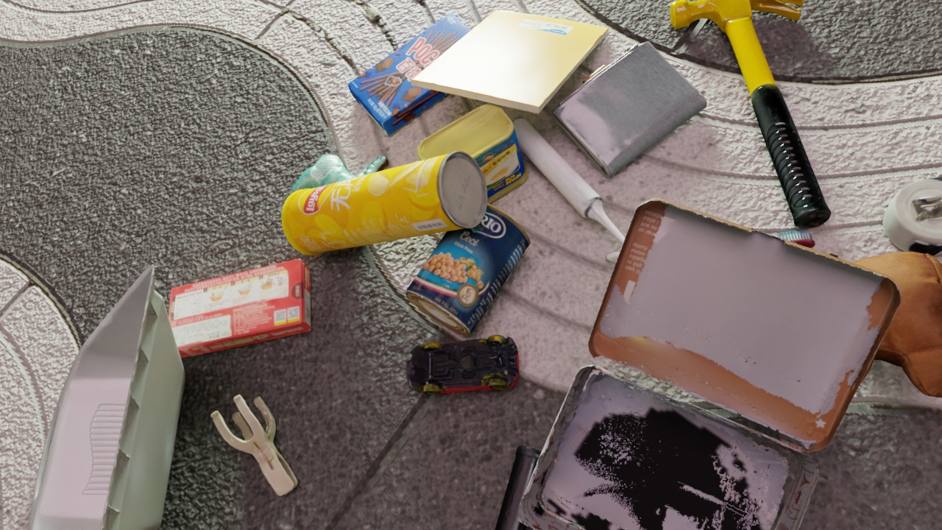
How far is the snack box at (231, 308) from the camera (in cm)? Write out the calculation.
Opposite edges: (170, 324), (311, 293)
True span across the view: about 15.2 cm
Span in pixels = sqrt((311 - 170)^2 + (324 - 293)^2) = 144 px
Focal length: about 680 px
Distance from the camera = focal length * true span / span in pixels = 680 * 15.2 / 144 = 71.8 cm
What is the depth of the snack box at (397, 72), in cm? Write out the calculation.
Opposite edges: (361, 105), (469, 29)
True span across the view: about 15.6 cm
Span in pixels = sqrt((469 - 361)^2 + (105 - 29)^2) = 132 px
Distance from the camera = focal length * true span / span in pixels = 680 * 15.6 / 132 = 80.4 cm
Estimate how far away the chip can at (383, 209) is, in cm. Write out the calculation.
Opposite edges: (282, 226), (485, 185)
True span across the view: about 20.1 cm
Span in pixels = sqrt((485 - 282)^2 + (226 - 185)^2) = 207 px
Distance from the camera = focal length * true span / span in pixels = 680 * 20.1 / 207 = 66.0 cm
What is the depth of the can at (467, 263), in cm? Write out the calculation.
Opposite edges: (502, 212), (430, 321)
True span across the view: about 12.5 cm
Span in pixels = sqrt((502 - 430)^2 + (321 - 212)^2) = 131 px
Distance from the camera = focal length * true span / span in pixels = 680 * 12.5 / 131 = 64.9 cm
